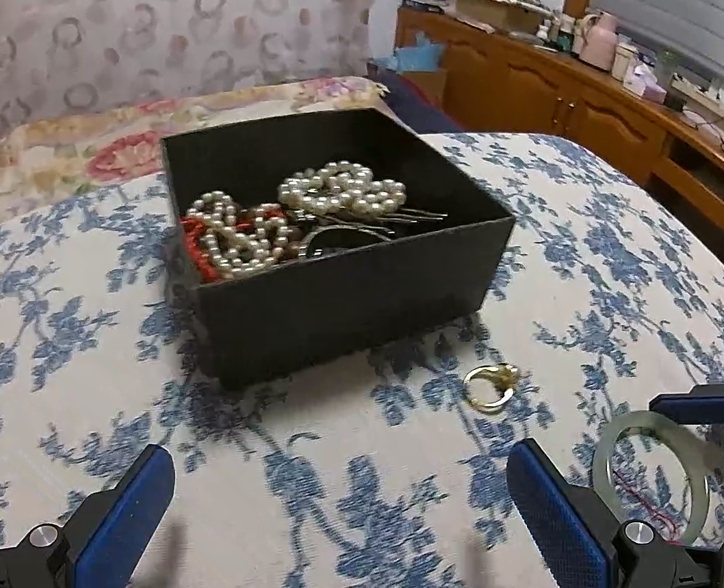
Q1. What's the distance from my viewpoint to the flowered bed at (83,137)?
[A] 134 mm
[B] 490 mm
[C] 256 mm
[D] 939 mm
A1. D

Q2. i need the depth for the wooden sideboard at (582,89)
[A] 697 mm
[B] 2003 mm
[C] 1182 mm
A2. C

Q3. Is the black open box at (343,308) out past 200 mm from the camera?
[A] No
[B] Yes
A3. A

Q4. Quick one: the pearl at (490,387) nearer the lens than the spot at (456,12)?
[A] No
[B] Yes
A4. B

